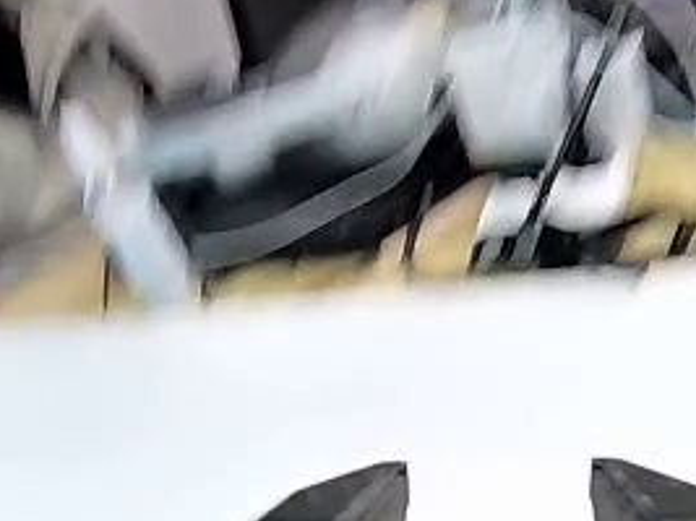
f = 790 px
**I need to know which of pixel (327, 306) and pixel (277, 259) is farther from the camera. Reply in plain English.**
Pixel (277, 259), I'd say.

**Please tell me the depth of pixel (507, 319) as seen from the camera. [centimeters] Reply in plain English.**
Maybe 40.7 cm.

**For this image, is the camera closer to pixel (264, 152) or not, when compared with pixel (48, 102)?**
yep

